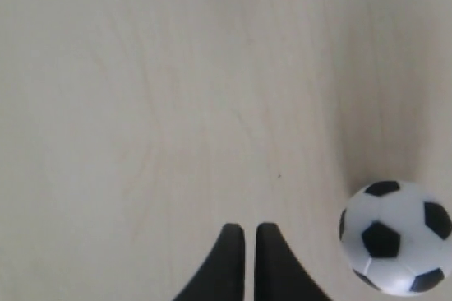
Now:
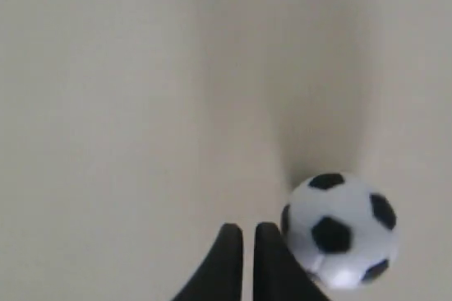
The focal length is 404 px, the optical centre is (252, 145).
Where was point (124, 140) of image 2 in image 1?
[274, 150]
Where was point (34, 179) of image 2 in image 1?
[198, 182]
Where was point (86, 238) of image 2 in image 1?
hidden
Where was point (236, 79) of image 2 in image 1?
[379, 95]
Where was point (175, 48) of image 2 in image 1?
[324, 68]
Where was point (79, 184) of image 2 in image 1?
[234, 187]
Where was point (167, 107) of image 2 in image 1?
[313, 121]
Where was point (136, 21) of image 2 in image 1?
[292, 45]
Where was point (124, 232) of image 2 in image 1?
hidden
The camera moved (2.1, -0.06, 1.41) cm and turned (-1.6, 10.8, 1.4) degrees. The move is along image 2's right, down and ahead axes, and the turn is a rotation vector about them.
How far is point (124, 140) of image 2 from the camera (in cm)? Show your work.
Same point in image 1: (274, 150)
Lens distortion: small
Without the rotation = (274, 150) rotated by (1.6, -10.8, -1.4) degrees = (197, 139)
Parallax in x = 197 - 124 = 73 px
Pixels from centre = 197 - 252 = -55 px
Depth = (focal length × move right - pixels from centre × move ahead) / parallax = (404 × 2.1 - (-55) × 1.41) / 73 = (848.4 - (-77.55)) / 73 = 925.95 / 73 = 12.7 cm
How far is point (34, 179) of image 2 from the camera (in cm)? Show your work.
Same point in image 1: (198, 182)
Lens distortion: small
Without the rotation = (198, 182) rotated by (1.6, -10.8, -1.4) degrees = (119, 174)
Parallax in x = 119 - 34 = 85 px
Pixels from centre = 119 - 252 = -133 px
Depth = (focal length × move right - pixels from centre × move ahead) / parallax = (404 × 2.1 - (-133) × 1.41) / 85 = (848.4 - (-187.53)) / 85 = 1035.93 / 85 = 12.2 cm
